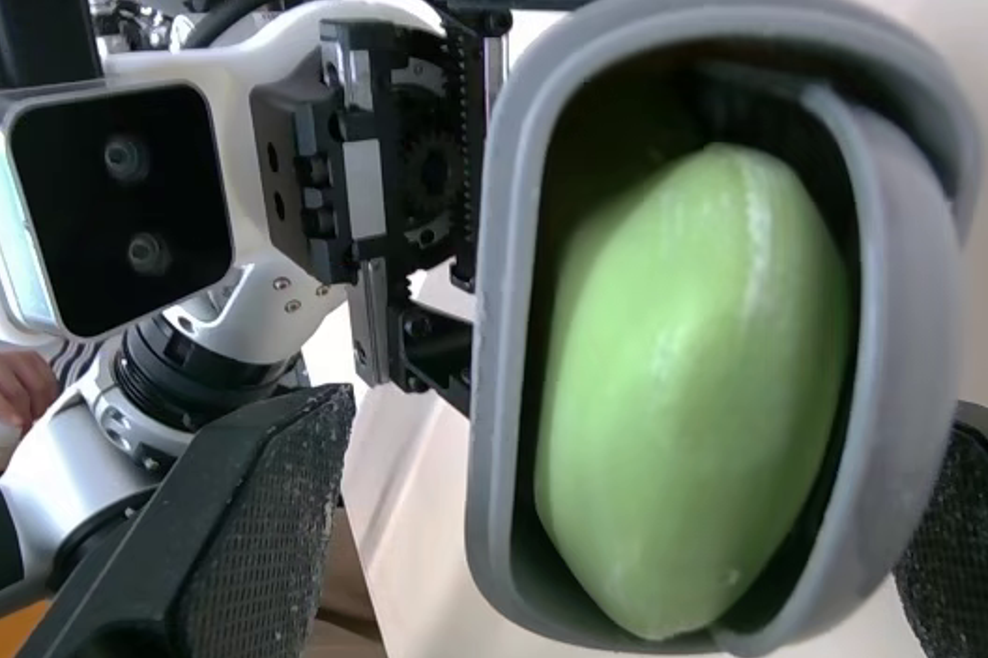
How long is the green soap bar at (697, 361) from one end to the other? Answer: 4.2cm.
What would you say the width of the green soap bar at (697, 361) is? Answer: 2.5cm.
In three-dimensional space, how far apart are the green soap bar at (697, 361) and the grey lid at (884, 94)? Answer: 3.0cm.
